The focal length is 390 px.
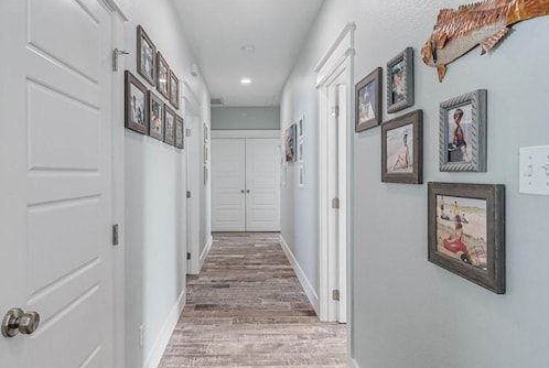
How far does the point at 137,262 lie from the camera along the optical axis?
6.43 feet

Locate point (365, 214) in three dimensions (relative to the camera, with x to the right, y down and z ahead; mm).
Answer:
(468, 158, 2053)

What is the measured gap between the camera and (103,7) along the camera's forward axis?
1472 mm

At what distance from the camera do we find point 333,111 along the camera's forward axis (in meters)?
3.20

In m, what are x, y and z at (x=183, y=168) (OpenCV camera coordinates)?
(-0.85, -0.15, 3.56)

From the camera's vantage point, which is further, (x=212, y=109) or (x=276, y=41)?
(x=212, y=109)

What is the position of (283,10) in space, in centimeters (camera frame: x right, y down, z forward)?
(7, -142, 320)

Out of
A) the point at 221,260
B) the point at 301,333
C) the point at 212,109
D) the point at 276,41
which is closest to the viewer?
the point at 301,333

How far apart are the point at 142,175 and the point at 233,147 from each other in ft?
19.3

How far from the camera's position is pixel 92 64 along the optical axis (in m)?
1.36

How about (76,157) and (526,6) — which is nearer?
(526,6)

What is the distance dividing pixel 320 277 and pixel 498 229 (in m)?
2.40

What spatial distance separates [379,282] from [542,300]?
1.03 metres

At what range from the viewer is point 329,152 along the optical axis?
325cm

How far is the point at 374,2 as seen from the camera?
1.92 meters

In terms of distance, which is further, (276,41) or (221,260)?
(221,260)

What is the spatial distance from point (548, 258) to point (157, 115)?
205 cm

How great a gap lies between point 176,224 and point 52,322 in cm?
216

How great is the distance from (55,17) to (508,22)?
119 centimetres

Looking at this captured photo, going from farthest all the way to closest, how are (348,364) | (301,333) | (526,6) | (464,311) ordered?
1. (301,333)
2. (348,364)
3. (464,311)
4. (526,6)

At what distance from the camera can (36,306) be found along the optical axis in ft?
3.26

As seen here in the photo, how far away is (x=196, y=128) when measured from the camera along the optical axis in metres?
4.71

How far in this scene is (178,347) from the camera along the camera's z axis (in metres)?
2.68
